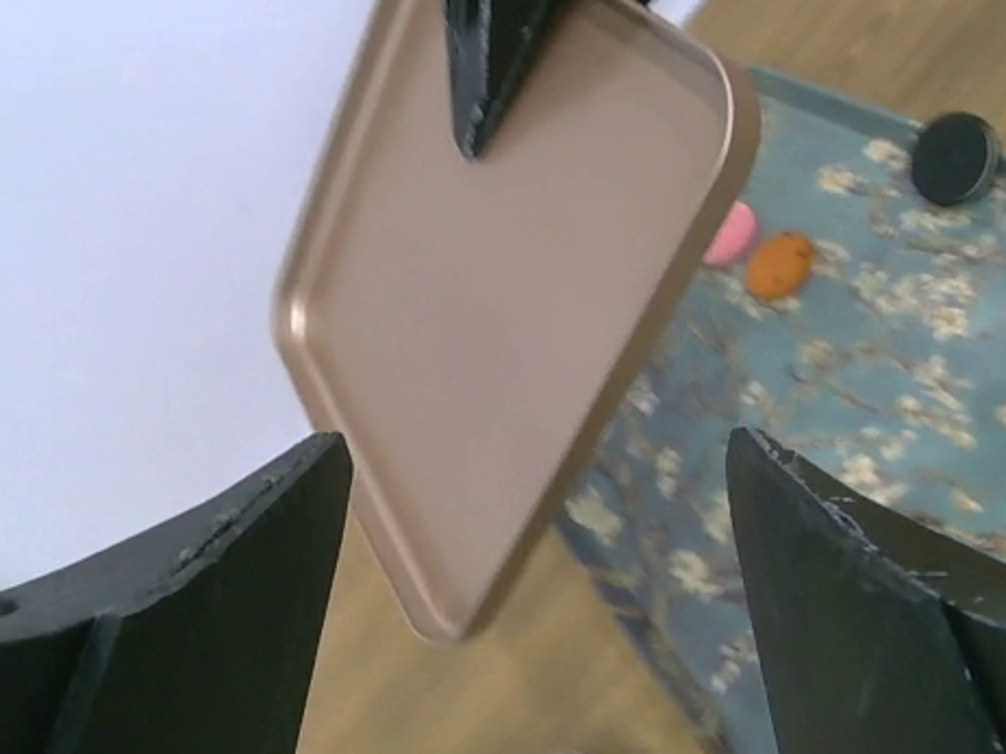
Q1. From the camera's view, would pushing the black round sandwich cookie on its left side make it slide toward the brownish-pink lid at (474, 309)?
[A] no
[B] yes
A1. [A]

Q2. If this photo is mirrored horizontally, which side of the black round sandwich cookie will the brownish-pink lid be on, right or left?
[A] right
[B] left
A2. [A]

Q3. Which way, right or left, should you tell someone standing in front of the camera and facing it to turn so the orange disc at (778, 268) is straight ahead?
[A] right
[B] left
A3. [B]

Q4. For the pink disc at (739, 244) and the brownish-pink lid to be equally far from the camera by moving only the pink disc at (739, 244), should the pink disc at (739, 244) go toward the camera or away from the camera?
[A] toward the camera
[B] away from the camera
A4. [A]

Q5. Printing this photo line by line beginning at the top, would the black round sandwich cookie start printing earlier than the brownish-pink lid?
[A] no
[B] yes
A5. [B]

